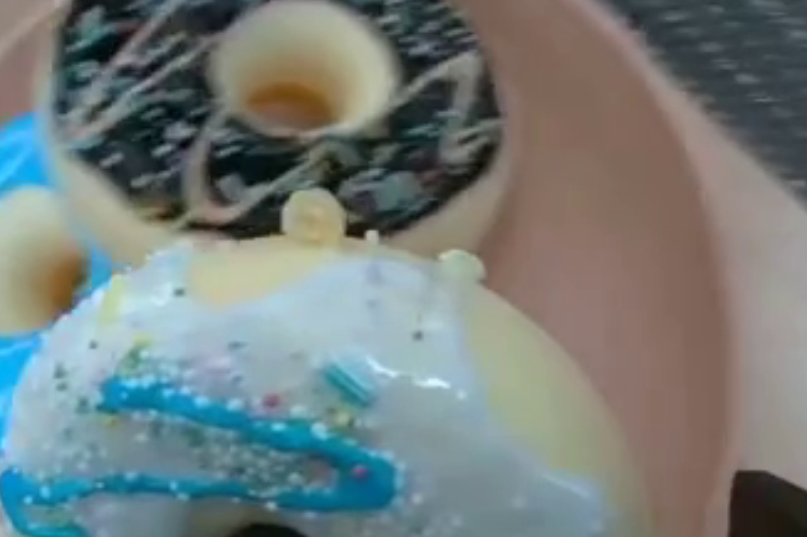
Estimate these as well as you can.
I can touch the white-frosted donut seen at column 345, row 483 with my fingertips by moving 0.02 m to the left, 0.02 m up and 0.02 m back.
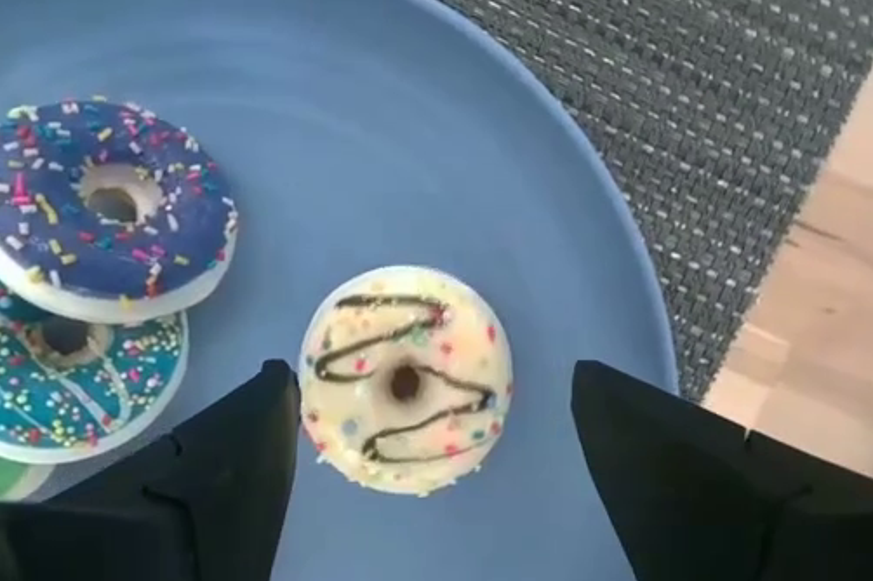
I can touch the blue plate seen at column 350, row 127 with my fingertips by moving 0.02 m to the left, 0.04 m up and 0.04 m forward.
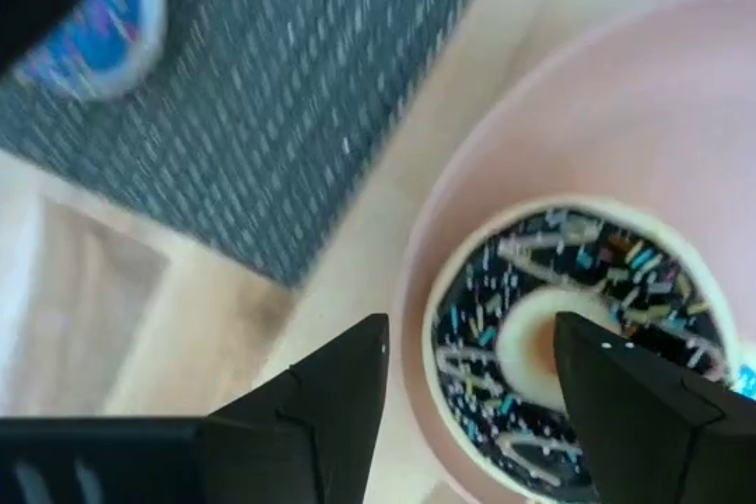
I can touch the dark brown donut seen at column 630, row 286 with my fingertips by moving 0.04 m to the right, 0.01 m up and 0.00 m forward.
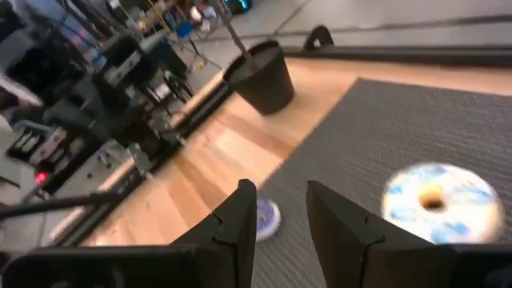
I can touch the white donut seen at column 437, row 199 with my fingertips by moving 0.14 m to the right, 0.06 m down and 0.09 m forward.
